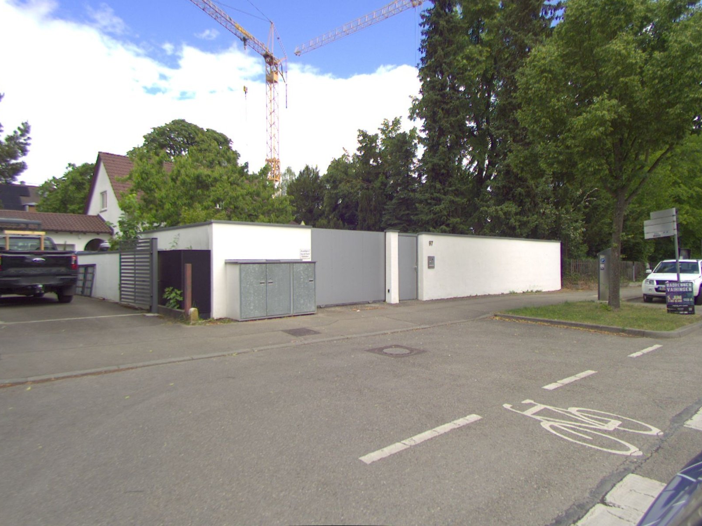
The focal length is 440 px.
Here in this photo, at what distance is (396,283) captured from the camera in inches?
539

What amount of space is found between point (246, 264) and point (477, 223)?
63.7 ft

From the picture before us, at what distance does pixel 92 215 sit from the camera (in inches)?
1115

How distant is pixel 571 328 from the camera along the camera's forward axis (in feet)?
32.0

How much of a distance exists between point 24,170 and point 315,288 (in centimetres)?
676

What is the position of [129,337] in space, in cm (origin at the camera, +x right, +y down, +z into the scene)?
(-378, 123, 737)

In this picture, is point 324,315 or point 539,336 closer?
point 539,336

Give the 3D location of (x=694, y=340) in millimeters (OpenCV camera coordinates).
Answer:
(6425, 1400, 8319)

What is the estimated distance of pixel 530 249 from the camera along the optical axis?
1936 cm

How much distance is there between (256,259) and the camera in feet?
34.0

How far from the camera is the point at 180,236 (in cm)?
1110

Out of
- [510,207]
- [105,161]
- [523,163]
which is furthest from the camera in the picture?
[105,161]

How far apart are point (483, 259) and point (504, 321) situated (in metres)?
6.60

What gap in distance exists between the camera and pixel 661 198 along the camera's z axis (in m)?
26.3

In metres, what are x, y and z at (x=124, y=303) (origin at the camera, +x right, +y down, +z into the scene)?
(-5.94, 1.04, 11.30)

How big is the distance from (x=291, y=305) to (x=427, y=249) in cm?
605

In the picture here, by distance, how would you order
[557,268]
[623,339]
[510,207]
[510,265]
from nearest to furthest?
[623,339]
[510,265]
[510,207]
[557,268]

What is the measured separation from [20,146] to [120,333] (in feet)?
18.6

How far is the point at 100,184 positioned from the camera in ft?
92.1

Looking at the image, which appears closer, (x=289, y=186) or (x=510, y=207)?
(x=510, y=207)

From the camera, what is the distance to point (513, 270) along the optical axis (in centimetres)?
1839

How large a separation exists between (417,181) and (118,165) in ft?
62.3

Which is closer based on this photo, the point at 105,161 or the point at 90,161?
the point at 105,161
